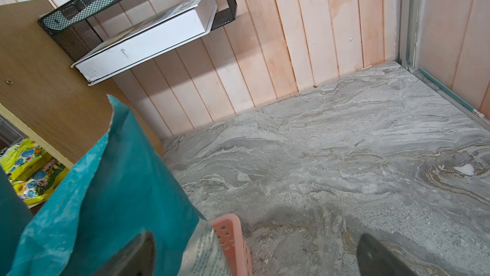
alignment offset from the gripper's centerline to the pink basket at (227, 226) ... 4 centimeters left, 18 centimeters down
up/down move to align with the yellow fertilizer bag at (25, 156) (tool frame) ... 10 centimeters down
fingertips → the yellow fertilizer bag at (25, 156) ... 40 centimeters
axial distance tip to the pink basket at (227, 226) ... 15 centimeters
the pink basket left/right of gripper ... left
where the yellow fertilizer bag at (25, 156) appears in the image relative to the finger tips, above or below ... above
